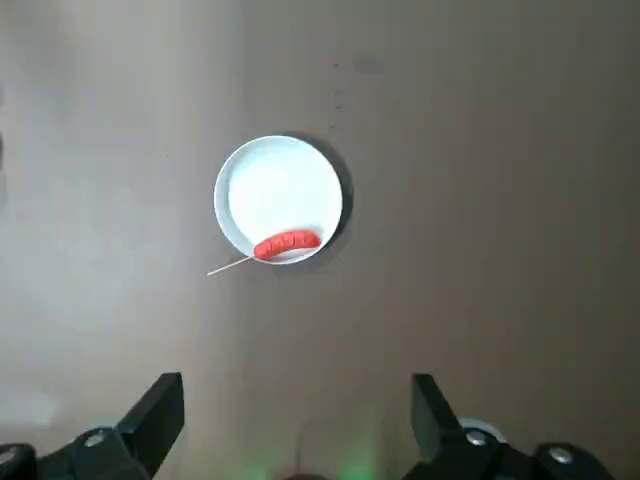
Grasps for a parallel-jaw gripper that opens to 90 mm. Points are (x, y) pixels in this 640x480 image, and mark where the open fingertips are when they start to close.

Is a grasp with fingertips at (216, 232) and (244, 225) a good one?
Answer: Yes

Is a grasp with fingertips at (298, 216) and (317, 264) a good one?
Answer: Yes

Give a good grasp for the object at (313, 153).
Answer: [[290, 220], [314, 260]]

